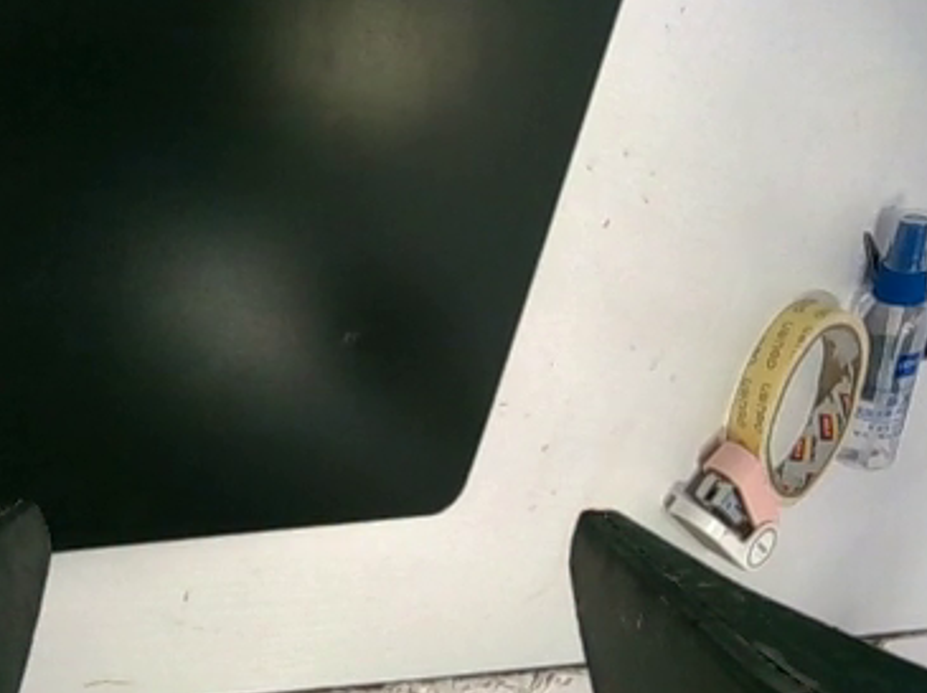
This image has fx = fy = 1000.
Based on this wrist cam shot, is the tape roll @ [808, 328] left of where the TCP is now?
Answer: no
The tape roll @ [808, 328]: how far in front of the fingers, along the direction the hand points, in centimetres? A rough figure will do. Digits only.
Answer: 22
